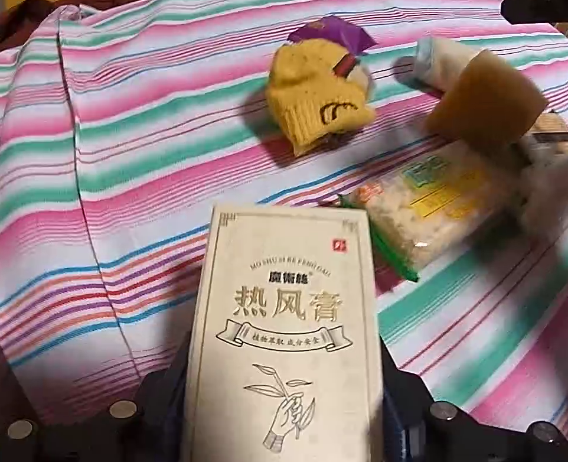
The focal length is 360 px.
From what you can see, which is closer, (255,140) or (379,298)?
(379,298)

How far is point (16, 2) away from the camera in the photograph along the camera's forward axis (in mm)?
548

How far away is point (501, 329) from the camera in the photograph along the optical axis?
159 millimetres

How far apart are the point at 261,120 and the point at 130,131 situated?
84 mm

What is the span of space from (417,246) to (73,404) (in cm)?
16.5

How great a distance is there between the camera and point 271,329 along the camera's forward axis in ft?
0.31

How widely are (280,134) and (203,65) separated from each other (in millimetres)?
98

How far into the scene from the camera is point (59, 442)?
2.41 inches

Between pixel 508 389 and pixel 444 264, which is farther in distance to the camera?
pixel 444 264

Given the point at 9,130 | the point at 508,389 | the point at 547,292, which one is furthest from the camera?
the point at 9,130

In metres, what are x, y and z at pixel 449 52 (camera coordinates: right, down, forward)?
(0.133, -0.145, 0.245)

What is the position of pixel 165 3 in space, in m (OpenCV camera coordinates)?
(-0.123, -0.238, 0.311)

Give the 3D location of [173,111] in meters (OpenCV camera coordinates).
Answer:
(-0.073, -0.079, 0.223)

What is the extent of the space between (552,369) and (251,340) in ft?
0.56

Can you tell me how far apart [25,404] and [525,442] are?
18.1cm

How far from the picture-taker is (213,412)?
0.268 ft

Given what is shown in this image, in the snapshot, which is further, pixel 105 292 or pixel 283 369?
pixel 105 292

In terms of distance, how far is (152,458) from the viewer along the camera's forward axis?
0.06 m

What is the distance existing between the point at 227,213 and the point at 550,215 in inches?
7.64

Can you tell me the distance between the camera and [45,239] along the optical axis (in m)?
0.15

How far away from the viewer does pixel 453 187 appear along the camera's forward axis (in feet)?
0.58

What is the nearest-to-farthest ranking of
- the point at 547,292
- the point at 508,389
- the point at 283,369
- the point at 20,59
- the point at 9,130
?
the point at 283,369, the point at 508,389, the point at 547,292, the point at 9,130, the point at 20,59

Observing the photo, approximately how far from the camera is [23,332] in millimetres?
131
